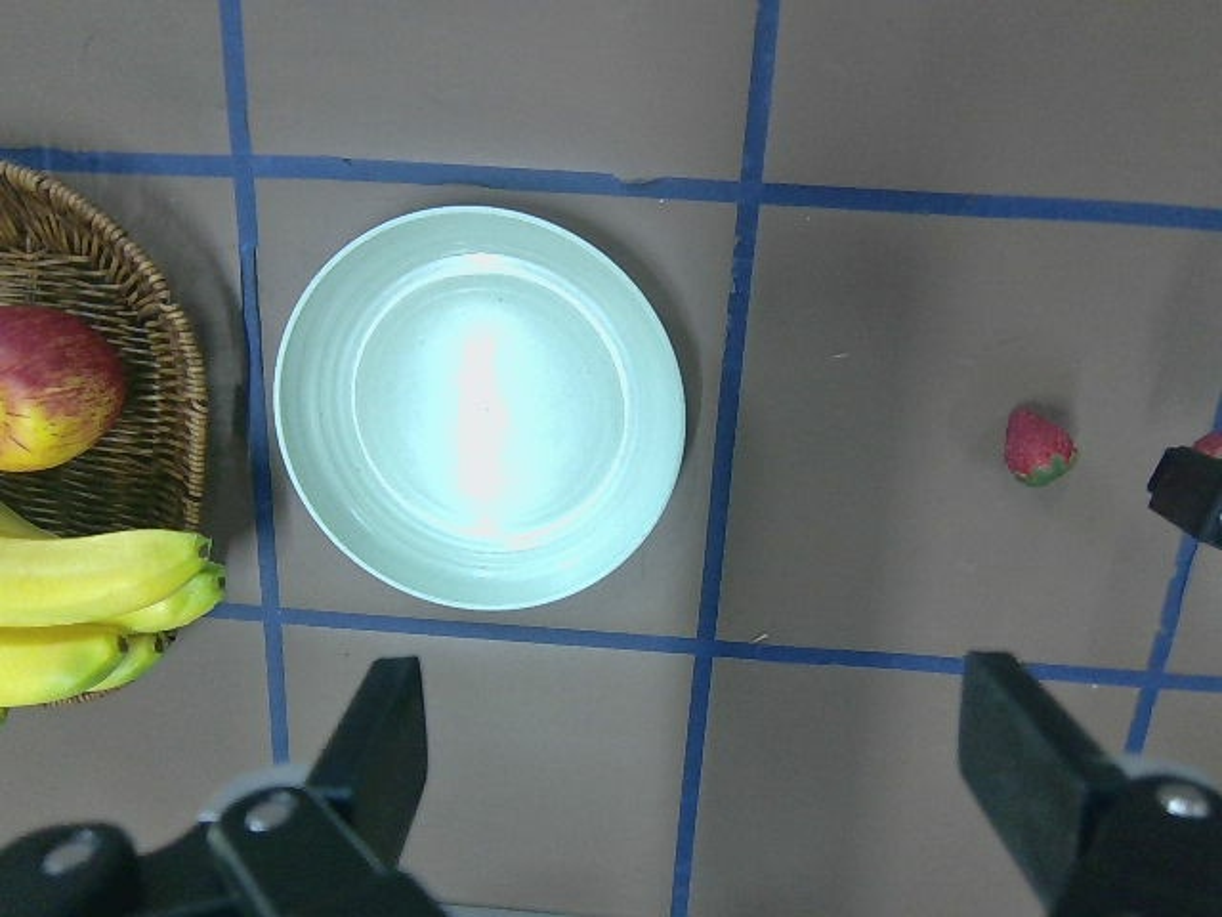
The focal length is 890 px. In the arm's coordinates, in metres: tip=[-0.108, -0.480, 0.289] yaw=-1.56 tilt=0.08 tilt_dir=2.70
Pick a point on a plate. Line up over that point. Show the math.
Plate: at (478, 392)
Spot straight below the gripper: (684, 378)
Gap right in the image ≈ -0.101 m
Gap up in the image ≈ -0.010 m
Image right, in the arm's axes = (cos(yaw), sin(yaw)) = (cos(-1.56), sin(-1.56)) = (0.011, -1.000)
Image up, in the arm's axes = (-sin(yaw), cos(yaw)) = (1.000, 0.011)
Move = gap right · image right + gap up · image up = -0.101 · (0.011, -1.000) + (-0.010) · (1.000, 0.011) = (-0.011, 0.101) m
Target = tip + move = (-0.108, -0.480) + (-0.011, 0.101) = (-0.119, -0.379) m
Distance to move = √((-0.011)² + 0.101²) = 0.102 m
Already lined up (within 0.02 m)? 0.102 ≥ 0.02, so no
